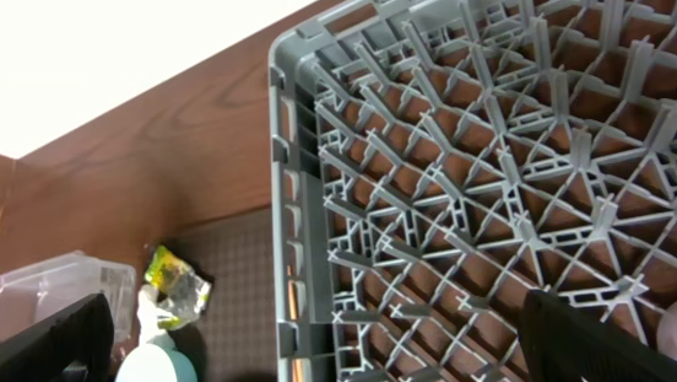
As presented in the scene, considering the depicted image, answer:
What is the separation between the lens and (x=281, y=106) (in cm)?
44.8

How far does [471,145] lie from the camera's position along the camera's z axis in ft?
1.348

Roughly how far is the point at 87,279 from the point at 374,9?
536mm

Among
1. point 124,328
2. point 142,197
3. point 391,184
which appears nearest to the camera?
point 391,184

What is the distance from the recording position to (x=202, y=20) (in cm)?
60.8

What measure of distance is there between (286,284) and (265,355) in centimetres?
14.4

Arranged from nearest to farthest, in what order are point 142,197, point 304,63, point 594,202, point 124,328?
1. point 594,202
2. point 304,63
3. point 124,328
4. point 142,197

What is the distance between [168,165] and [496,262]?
532 millimetres

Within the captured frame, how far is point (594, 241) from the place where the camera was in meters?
0.337

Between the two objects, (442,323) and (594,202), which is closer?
(594,202)

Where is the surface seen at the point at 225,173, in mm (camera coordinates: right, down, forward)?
(-170, -26, 588)

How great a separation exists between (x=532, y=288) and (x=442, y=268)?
0.259 ft

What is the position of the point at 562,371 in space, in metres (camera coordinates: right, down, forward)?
(0.043, 0.035, 0.079)

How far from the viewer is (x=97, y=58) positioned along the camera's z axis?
0.671m

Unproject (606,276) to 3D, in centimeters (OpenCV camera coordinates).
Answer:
(21.2, 6.8, 32.6)

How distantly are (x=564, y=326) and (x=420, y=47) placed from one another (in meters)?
0.396

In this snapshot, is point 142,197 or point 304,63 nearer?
point 304,63

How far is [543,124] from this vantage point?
0.379 metres

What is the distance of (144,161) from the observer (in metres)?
0.697

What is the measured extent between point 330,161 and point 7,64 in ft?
2.141

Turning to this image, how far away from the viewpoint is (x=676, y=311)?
0.282 meters

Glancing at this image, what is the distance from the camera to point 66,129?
34.67 inches
